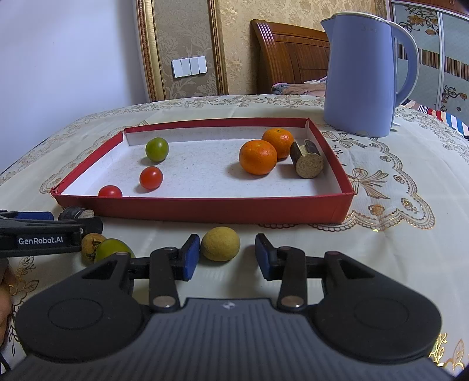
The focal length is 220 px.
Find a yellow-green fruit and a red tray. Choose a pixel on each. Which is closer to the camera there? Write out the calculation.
Yellow-green fruit: at (220, 245), depth ≈ 13.8 cm
Red tray: at (205, 185), depth ≈ 24.1 cm
Comparison: 13.8 < 24.1
Closer: yellow-green fruit
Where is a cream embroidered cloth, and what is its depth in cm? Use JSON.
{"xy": [406, 225], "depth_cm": 15.7}
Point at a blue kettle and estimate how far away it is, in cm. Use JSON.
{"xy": [362, 94], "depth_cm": 30.5}
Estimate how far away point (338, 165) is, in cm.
19.8
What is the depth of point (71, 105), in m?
0.768
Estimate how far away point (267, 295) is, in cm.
13.2
